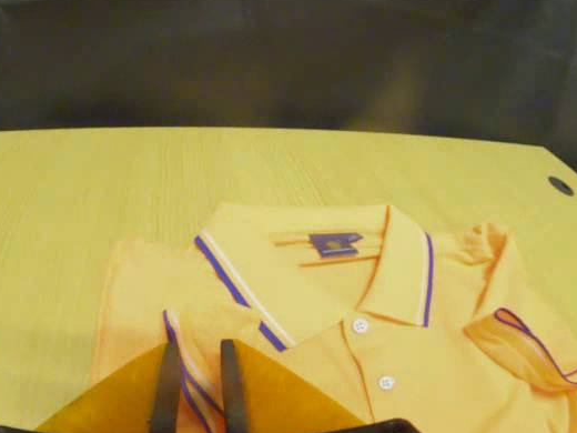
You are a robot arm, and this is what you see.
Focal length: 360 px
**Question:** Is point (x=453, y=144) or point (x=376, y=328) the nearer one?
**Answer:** Point (x=376, y=328) is closer to the camera.

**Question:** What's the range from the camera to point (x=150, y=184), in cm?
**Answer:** The depth is 28.6 cm.

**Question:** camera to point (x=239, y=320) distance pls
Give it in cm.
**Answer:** I'd estimate 19.7 cm.

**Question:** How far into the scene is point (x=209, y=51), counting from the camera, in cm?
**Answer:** 38.4 cm or so.

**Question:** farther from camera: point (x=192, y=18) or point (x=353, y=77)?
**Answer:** Point (x=353, y=77), I'd say.

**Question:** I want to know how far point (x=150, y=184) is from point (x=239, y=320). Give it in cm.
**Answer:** Around 16.2 cm, point to point.

